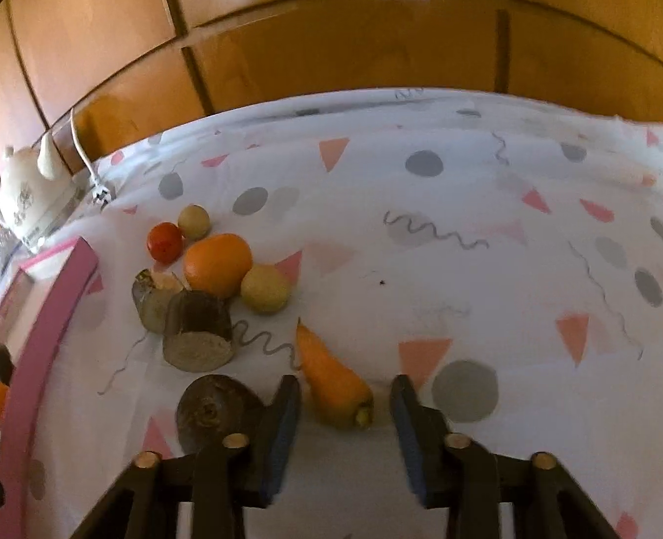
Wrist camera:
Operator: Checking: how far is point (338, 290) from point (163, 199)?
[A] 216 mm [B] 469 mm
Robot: A
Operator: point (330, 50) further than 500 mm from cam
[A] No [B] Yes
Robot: A
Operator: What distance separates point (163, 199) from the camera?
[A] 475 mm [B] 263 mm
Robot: B
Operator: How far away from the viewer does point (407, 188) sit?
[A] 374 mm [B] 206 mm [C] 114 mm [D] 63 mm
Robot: B
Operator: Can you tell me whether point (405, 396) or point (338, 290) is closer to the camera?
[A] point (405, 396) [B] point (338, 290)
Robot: A
